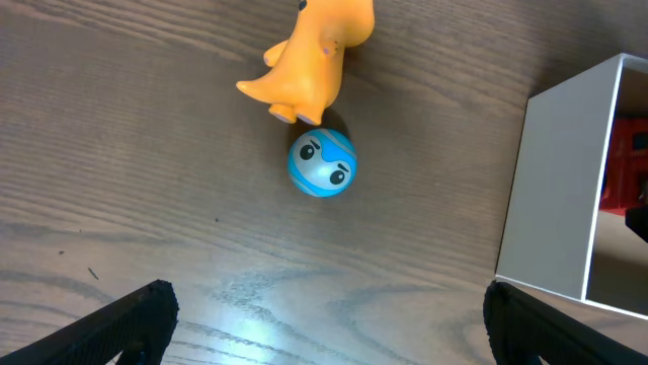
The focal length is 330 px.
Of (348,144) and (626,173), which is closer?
(348,144)

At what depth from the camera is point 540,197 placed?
0.283 metres

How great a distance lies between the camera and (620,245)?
33.2 centimetres

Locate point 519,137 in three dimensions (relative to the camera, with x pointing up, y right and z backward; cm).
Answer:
(4.7, 19.9, -33.7)

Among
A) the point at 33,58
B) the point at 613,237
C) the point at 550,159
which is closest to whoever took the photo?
the point at 550,159

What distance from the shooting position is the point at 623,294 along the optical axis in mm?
329

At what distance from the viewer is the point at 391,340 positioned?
0.308 meters

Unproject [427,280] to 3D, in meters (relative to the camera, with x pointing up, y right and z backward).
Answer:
(-0.093, 0.097, -0.315)

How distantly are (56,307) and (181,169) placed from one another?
161 millimetres

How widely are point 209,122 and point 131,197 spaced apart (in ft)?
0.324

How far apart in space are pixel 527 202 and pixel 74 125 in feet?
1.387

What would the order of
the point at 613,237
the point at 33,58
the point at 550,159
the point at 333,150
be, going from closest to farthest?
the point at 333,150, the point at 550,159, the point at 33,58, the point at 613,237

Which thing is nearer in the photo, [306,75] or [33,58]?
[306,75]

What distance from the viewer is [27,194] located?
293mm

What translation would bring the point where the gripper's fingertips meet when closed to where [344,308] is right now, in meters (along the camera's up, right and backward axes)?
(-0.084, 0.018, -0.211)

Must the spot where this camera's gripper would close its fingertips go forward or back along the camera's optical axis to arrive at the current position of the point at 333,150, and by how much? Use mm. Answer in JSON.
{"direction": "forward", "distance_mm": 163}

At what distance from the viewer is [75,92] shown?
0.304 meters

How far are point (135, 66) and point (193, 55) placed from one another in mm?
56

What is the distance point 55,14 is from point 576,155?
18.79 inches

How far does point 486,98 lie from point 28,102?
1.447ft

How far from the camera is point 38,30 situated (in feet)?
1.007

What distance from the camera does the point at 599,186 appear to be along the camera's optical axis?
8.94 inches

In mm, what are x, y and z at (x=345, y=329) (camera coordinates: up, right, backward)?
(-136, 18, -305)

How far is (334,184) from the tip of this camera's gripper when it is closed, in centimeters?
17.1

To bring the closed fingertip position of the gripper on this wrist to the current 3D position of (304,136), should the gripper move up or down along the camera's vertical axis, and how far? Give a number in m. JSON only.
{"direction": "up", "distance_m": 0.072}

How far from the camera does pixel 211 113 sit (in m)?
0.313
